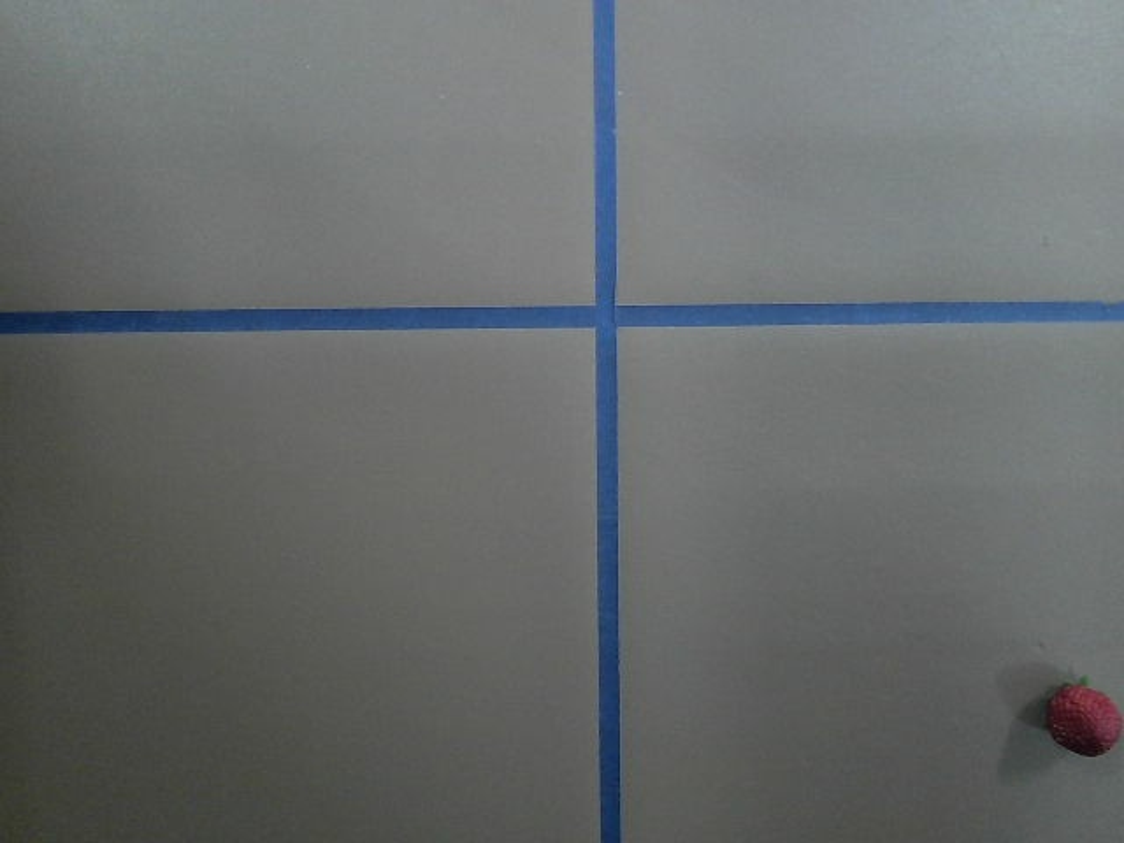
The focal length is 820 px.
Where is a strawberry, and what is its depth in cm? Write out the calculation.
Position in the image: (1086, 719)
Edges: (1062, 746), (1102, 692)
Apparent size = √((1102 - 1062)² + (746 - 692)²) = 67 px
Actual size ≈ 3.0 cm
Distance from the camera = focal length × actual size / apparent size = 820 × 3.0 / 67 = 36.7 cm
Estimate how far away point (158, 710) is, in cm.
37.7
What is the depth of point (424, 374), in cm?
37.3
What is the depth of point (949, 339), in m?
0.377
